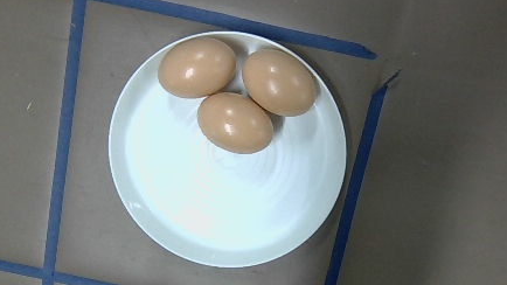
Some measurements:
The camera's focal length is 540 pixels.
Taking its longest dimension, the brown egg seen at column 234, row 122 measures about 0.056 m.
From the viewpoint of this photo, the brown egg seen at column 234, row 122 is 0.384 m away.
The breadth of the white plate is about 0.181 m.
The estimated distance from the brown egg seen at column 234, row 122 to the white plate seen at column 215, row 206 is 0.082 m.
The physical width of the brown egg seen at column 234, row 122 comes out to 0.040 m.
